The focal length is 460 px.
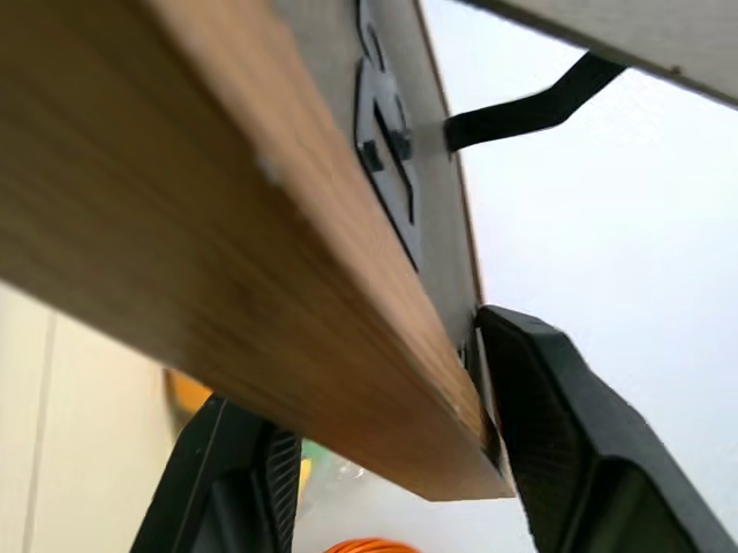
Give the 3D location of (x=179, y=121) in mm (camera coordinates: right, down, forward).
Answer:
(-13, -11, 33)

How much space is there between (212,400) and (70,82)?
0.163 feet

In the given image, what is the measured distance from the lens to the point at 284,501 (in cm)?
6.8

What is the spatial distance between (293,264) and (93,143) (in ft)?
0.062

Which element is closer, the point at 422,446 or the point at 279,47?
the point at 279,47

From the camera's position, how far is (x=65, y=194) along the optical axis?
1.55 inches

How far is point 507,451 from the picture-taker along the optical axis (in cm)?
7.8

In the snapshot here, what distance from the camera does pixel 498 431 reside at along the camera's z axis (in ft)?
0.270

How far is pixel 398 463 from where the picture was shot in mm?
75

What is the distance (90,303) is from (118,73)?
2.1cm

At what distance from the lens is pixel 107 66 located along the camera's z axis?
0.108 feet

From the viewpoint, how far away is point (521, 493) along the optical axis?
7.4cm

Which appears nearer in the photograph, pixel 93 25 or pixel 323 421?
pixel 93 25

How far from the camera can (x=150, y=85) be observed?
0.033 meters

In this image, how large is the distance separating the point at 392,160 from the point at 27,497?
1.068 feet

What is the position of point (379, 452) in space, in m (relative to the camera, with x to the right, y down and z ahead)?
(0.003, 0.027, 0.071)

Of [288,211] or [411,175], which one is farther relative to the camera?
[411,175]

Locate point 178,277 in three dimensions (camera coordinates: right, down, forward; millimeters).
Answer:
(-16, 0, 40)

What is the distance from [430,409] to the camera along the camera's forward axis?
60 mm
